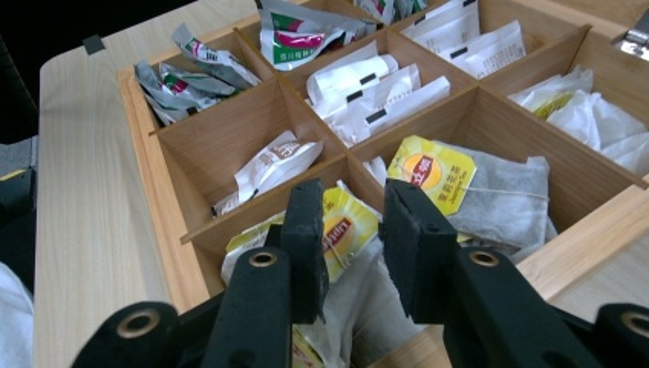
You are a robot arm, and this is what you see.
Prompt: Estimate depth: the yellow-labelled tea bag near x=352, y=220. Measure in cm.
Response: 10.8 cm

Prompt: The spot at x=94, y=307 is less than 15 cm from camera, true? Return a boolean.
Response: false

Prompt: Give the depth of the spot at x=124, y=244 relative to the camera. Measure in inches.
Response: 8.6 in

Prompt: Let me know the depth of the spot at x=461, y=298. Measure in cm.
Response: 6.3 cm

